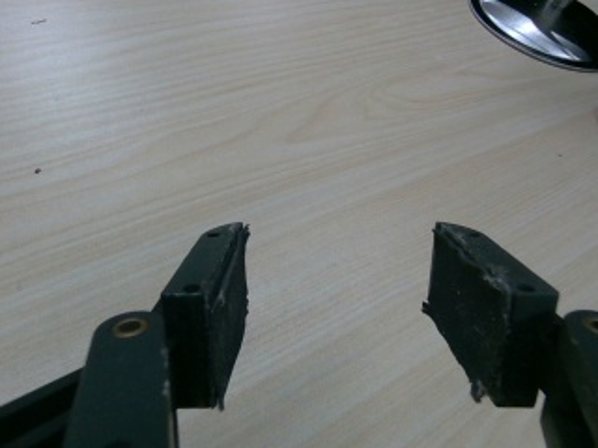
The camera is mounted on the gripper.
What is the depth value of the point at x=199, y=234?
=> 180 millimeters
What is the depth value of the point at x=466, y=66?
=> 305 millimeters
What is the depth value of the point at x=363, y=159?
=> 226 millimeters
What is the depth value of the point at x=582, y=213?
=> 232 millimeters
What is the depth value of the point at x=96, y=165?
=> 192 millimeters
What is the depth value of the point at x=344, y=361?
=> 158 millimeters
